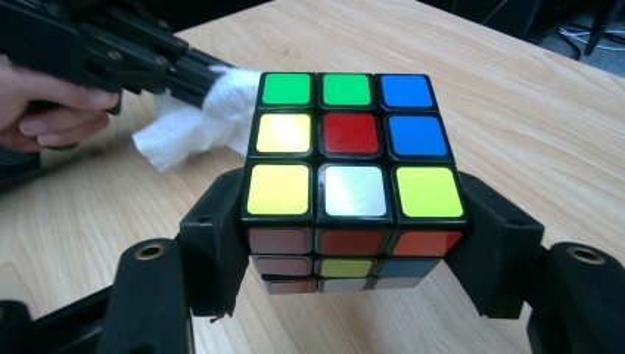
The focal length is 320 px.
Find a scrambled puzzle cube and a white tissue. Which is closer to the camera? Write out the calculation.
Scrambled puzzle cube: pixel (354, 214), depth ≈ 6.8 cm
White tissue: pixel (189, 129), depth ≈ 19.5 cm
Comparison: 6.8 < 19.5
Closer to the camera: scrambled puzzle cube
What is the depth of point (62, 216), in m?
0.22
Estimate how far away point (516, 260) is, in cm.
6.2
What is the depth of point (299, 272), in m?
0.09
